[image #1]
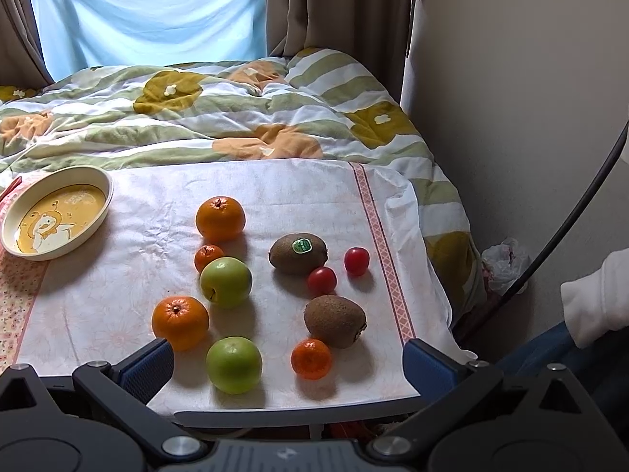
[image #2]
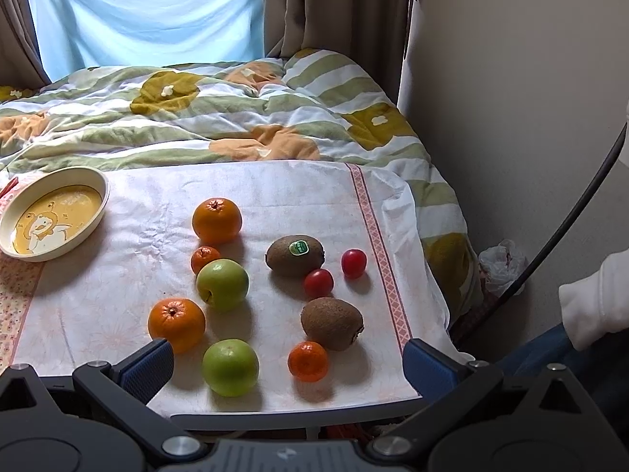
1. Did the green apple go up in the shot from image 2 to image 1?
No
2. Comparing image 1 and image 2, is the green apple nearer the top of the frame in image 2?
Yes
